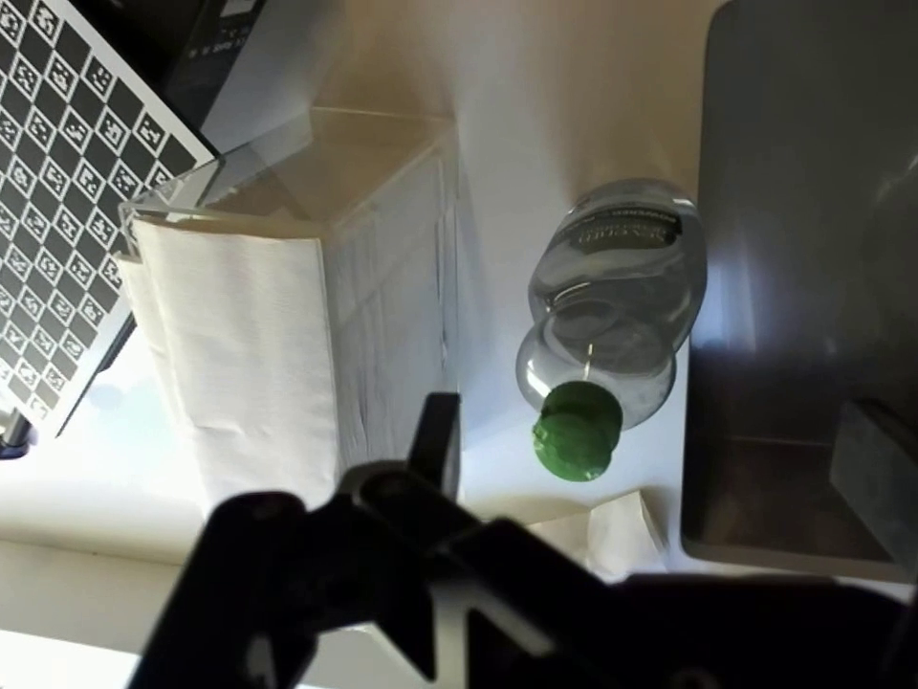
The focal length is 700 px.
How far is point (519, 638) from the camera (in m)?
0.083
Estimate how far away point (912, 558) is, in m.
0.132
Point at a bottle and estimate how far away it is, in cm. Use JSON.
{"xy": [619, 278], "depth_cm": 30.9}
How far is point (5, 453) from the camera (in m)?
0.671
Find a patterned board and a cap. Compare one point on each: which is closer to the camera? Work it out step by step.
Patterned board: at (40, 135), depth ≈ 40.7 cm
Cap: at (576, 432), depth ≈ 24.5 cm
Comparison: 24.5 < 40.7
Closer: cap
